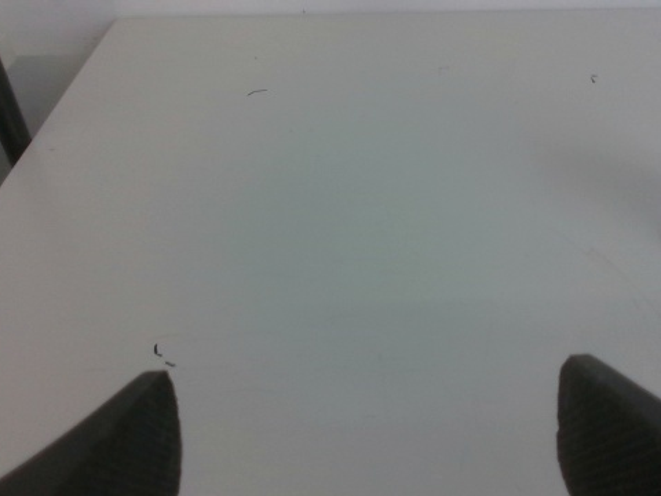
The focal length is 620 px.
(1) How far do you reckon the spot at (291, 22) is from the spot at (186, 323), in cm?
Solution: I get 37.4 cm.
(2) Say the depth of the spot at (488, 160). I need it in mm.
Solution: Somewhere near 382 mm.
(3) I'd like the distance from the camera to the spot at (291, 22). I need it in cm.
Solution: It's 57.6 cm away.
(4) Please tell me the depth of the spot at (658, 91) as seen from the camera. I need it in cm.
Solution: It's 43.9 cm away.
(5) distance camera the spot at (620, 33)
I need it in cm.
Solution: Approximately 52.0 cm.
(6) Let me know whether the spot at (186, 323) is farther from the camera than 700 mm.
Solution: no
